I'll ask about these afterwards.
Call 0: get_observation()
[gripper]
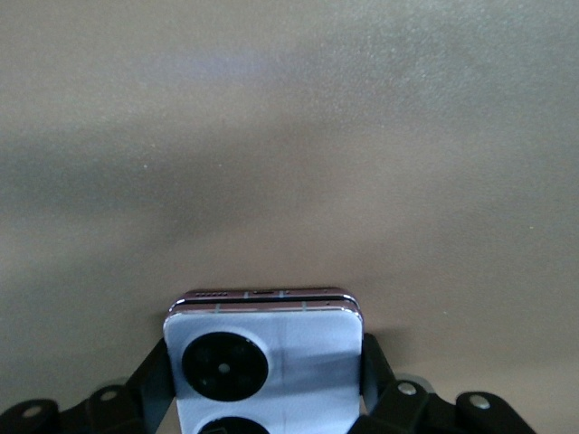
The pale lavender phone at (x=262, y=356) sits 5.1 inches from the camera.
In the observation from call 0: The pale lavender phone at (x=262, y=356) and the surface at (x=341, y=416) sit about 1.7 inches from each other.
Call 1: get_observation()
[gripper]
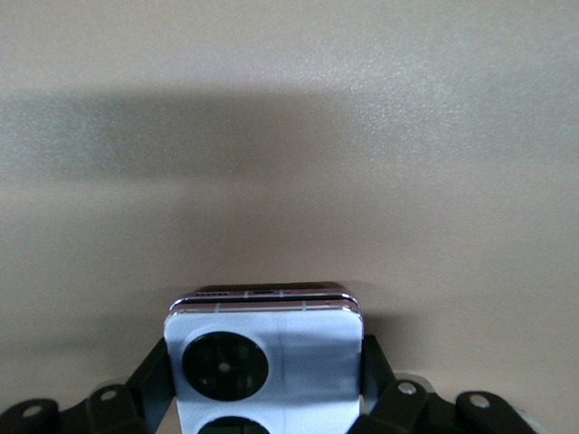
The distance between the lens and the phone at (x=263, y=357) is 5.1 inches.
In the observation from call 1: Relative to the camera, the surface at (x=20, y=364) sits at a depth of 6.0 inches.
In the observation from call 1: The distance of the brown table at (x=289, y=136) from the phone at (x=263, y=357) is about 3.3 inches.
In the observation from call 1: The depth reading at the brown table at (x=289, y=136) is 5.0 inches.
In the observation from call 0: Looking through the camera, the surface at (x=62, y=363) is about 5.9 inches away.
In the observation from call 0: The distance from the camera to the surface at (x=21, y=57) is 4.4 inches.
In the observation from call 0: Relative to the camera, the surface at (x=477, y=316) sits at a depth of 5.7 inches.
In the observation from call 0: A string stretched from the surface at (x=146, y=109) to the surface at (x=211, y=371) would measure 3.8 inches.
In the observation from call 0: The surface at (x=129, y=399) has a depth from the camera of 4.2 inches.
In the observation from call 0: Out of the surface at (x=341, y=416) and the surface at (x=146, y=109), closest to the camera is the surface at (x=146, y=109).
